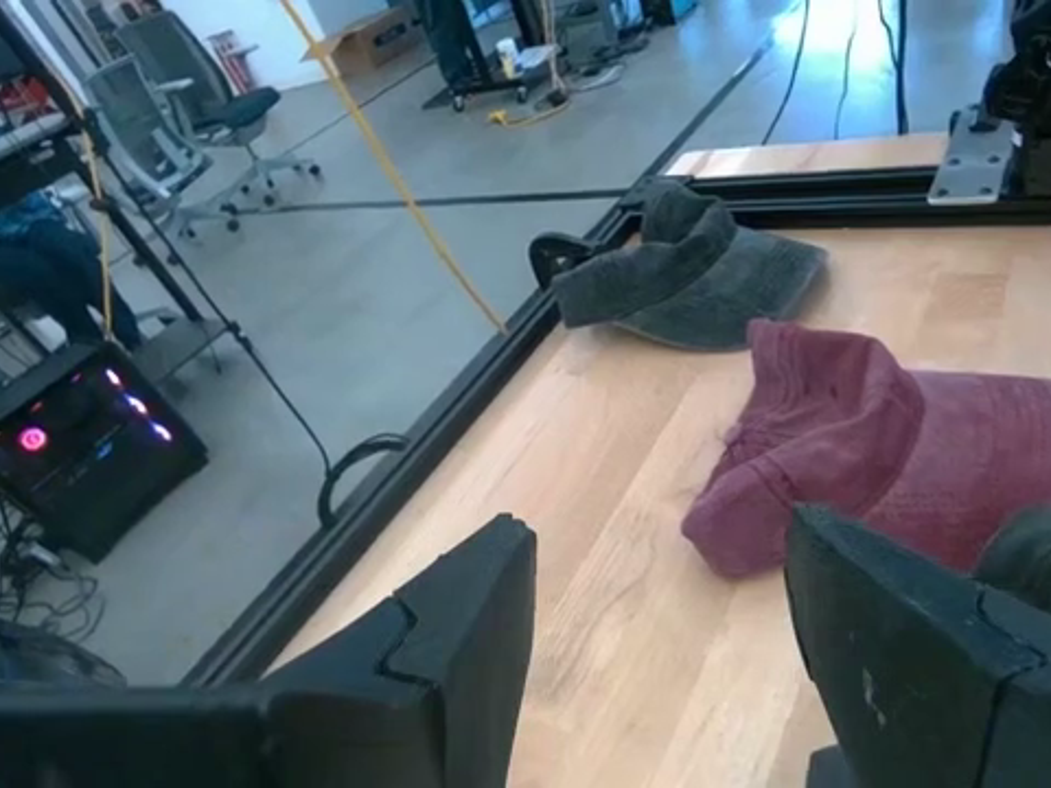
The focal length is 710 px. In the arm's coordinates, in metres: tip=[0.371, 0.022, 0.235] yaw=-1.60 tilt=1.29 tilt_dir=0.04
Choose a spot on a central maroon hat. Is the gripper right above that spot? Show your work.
Central maroon hat: pixel (925, 449)
Going straight down, the gripper lands: below the image
Offset right in the image: about 0.116 m
Offset up in the image: about 0.196 m
Image right, in the arm's axes = (cos(yaw), sin(yaw)) = (cos(-1.60), sin(-1.60)) = (-0.029, -1.000)
Image up, in the arm's axes = (-sin(yaw), cos(yaw)) = (1.000, -0.029)
Move = offset right * image right + offset up * image up = 0.116 * (-0.029, -1.000) + 0.196 * (1.000, -0.029) = (0.193, -0.122) m
New position = tip + move = (0.371, 0.022) + (0.193, -0.122) = (0.564, -0.100) m
Length of the move = sqrt(0.193^2 + (-0.122)^2) = 0.228 m
Lined up (within 0.02 m)? 0.228 >= 0.02, so no
